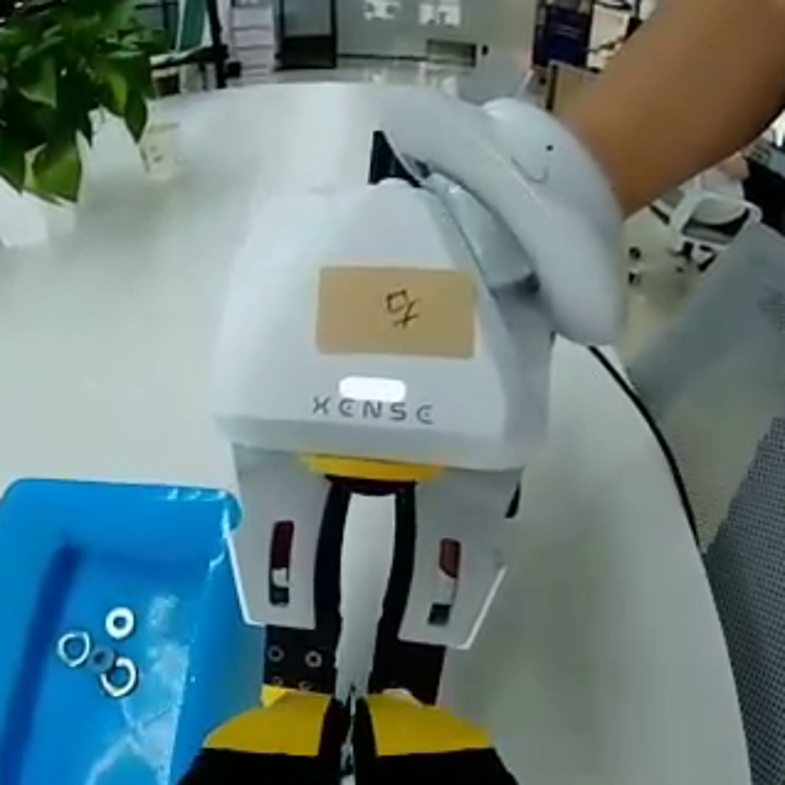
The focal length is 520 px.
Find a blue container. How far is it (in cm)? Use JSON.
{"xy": [28, 756], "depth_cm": 17.7}
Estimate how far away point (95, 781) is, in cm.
17.4
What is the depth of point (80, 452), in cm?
30.2
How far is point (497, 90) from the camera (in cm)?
86.9
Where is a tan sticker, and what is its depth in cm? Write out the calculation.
Location: (373, 309)
Opposite edges: (320, 307), (475, 314)
Size in pixels = √((475 − 320)² + (314 − 307)²) = 155 px
True size ≈ 2.6 cm
Depth = focal length × true size / size in pixels = 520 × 2.6 / 155 = 8.7 cm
